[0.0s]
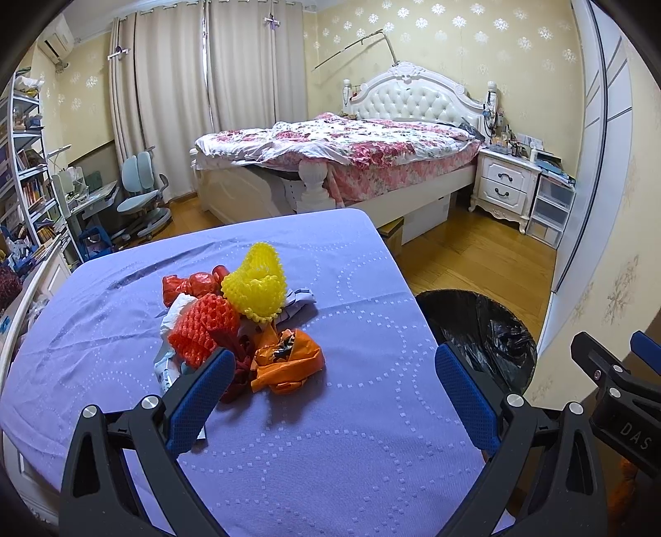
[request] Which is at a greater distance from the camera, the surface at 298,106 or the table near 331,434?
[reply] the surface at 298,106
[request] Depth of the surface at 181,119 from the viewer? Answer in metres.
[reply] about 2.00 m
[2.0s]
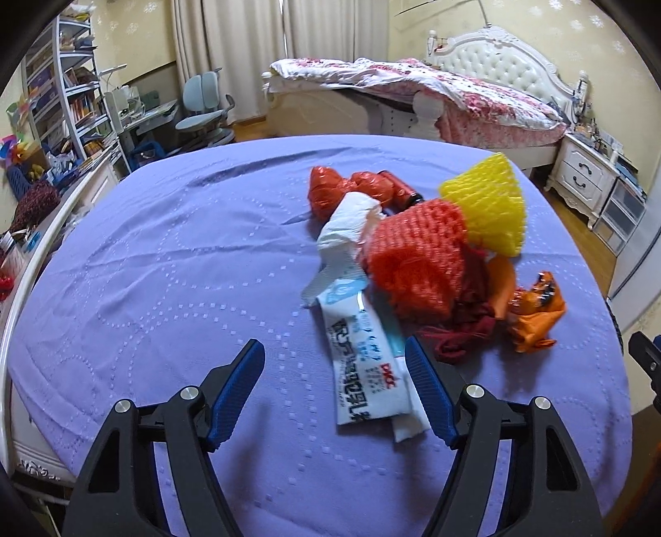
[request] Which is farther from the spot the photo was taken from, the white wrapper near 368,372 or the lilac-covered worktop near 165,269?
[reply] the lilac-covered worktop
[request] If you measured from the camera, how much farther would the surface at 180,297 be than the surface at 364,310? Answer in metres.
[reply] about 0.04 m
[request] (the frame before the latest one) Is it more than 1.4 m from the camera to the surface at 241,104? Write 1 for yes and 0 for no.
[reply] 1
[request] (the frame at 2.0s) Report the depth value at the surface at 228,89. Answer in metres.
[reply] about 1.94 m
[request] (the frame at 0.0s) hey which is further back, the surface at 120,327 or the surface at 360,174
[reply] the surface at 360,174
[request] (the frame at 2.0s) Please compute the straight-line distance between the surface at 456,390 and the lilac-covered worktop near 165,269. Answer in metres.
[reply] about 0.23 m
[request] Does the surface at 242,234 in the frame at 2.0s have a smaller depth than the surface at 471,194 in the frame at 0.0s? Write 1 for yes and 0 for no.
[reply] 1
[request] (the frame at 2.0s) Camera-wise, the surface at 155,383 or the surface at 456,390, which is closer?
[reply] the surface at 456,390
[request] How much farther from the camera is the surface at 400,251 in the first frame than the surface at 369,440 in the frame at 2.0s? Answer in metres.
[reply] 1.32 m
